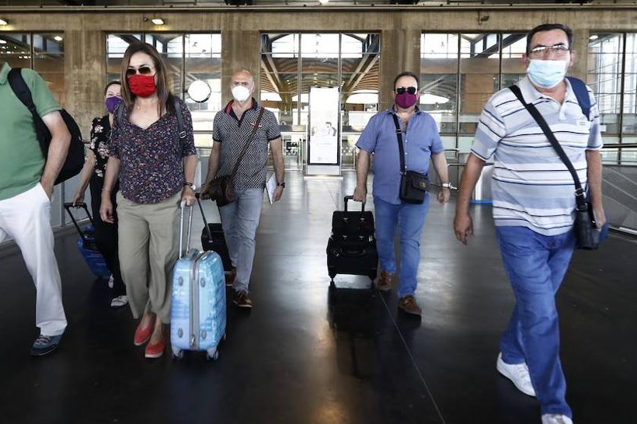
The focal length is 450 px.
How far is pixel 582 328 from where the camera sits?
343 centimetres

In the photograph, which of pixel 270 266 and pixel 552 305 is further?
pixel 270 266

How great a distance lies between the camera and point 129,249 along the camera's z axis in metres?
2.59

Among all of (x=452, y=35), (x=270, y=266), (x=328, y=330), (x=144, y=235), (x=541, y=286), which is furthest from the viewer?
(x=452, y=35)

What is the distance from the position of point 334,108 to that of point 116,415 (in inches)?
510

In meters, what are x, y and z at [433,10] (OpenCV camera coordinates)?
(3.91, -6.90, 14.96)

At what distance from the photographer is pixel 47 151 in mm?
2408

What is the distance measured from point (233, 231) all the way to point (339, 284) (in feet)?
3.86

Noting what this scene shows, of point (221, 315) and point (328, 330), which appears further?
point (328, 330)

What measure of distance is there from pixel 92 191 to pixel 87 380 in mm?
1772

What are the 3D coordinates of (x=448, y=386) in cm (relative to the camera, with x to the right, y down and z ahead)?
(70, 94, 253)

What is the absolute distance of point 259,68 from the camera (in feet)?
49.7

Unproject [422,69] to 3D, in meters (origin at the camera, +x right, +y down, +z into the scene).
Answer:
(3.63, -5.07, 15.61)

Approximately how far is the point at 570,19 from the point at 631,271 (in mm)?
13449

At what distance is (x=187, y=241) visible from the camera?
9.64 ft

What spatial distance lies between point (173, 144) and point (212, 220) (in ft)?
19.3

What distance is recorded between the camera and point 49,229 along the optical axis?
2.56m

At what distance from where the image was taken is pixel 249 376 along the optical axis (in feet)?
8.42

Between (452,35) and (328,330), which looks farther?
(452,35)

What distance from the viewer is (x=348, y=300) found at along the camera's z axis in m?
3.87

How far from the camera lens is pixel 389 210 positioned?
3.68 m

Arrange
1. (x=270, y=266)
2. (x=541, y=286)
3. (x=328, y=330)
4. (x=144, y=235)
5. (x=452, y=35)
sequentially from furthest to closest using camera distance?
1. (x=452, y=35)
2. (x=270, y=266)
3. (x=328, y=330)
4. (x=144, y=235)
5. (x=541, y=286)

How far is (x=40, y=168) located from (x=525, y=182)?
2535 millimetres
